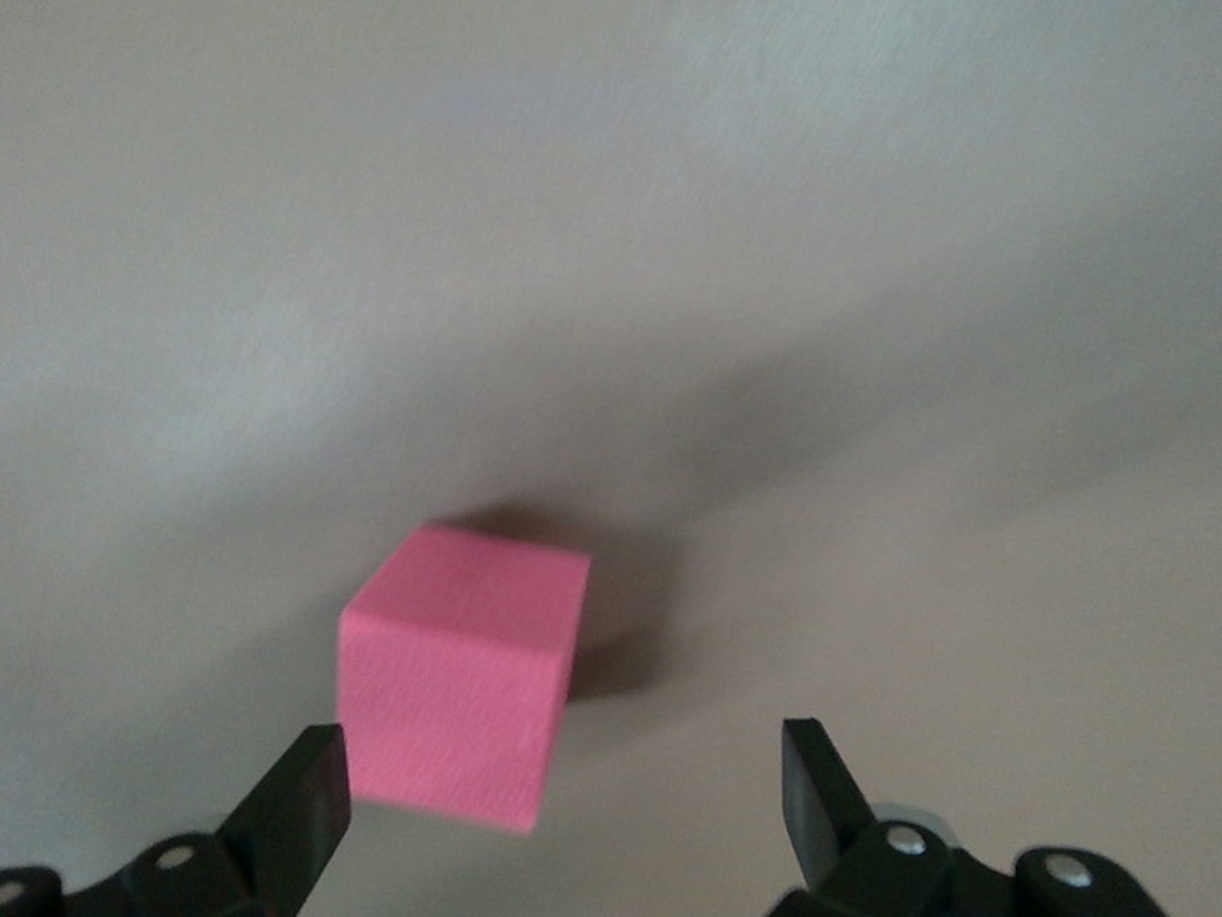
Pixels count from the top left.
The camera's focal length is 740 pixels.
Question: The pink block at pixel (461, 631) less wide than 1 inch? Return a boolean.
Answer: false

Question: what is distance of the pink block at pixel (461, 631) to the camera
[inches] A rough figure will do.
Answer: 8 inches

